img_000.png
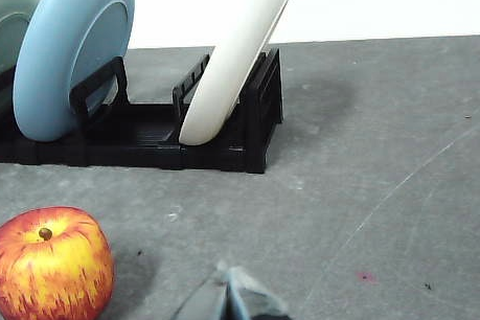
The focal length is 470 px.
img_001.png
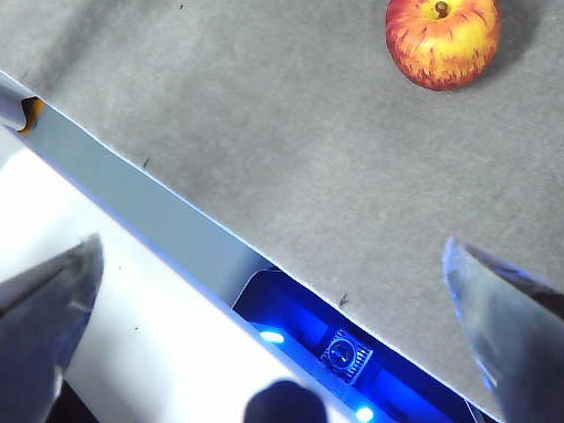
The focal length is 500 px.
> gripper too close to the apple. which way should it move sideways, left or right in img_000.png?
right
